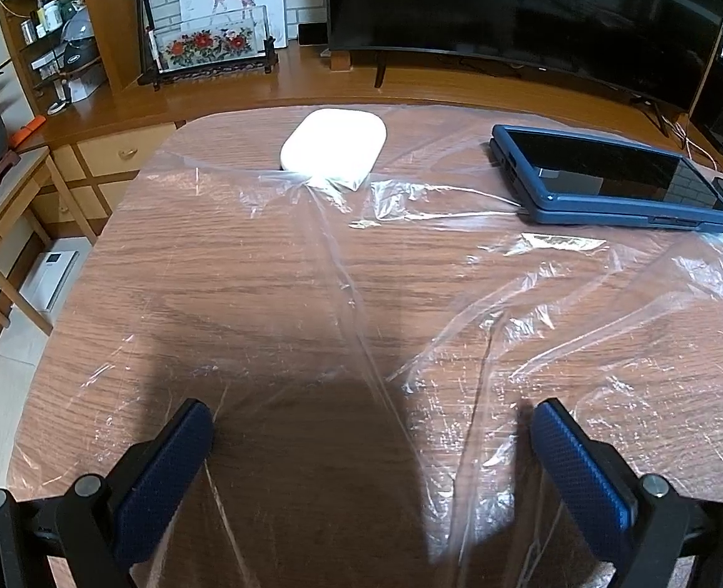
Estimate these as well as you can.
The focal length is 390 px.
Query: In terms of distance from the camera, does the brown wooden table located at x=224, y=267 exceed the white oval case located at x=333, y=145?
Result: No
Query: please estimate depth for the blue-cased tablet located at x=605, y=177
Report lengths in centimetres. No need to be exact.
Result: 16 centimetres
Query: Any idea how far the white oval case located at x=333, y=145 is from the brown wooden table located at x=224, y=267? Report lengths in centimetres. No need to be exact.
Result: 8 centimetres
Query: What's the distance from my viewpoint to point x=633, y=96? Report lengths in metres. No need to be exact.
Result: 0.97 metres
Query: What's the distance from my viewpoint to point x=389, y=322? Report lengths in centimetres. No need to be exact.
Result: 13 centimetres
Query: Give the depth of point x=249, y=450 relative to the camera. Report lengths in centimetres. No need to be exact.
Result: 11 centimetres
